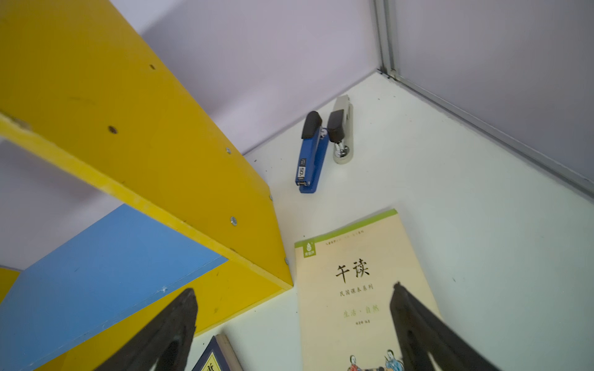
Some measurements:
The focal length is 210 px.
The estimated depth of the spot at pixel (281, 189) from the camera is 41.8 cm.
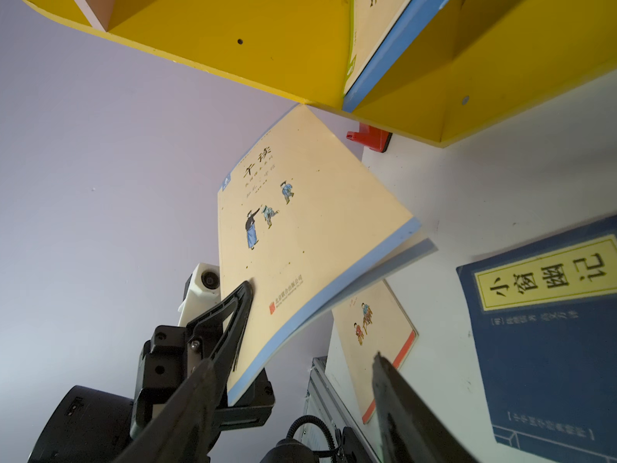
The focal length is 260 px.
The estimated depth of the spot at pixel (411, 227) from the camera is 13.2 cm.
